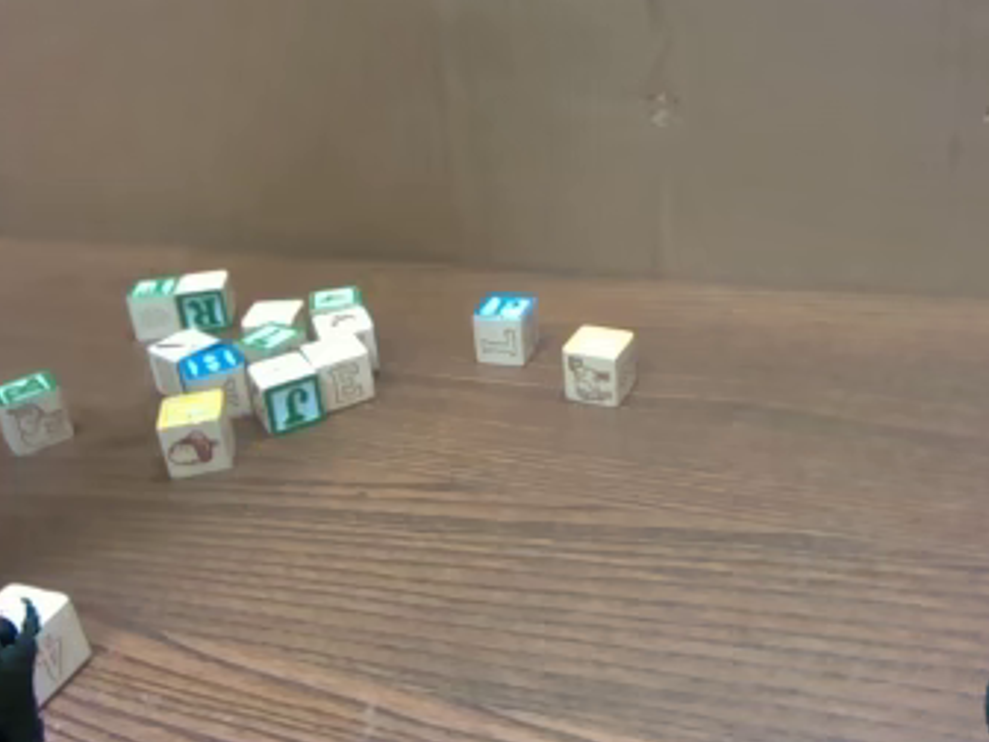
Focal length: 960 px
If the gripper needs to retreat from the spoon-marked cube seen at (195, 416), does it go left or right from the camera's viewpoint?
right
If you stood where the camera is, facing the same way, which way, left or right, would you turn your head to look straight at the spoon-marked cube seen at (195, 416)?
left
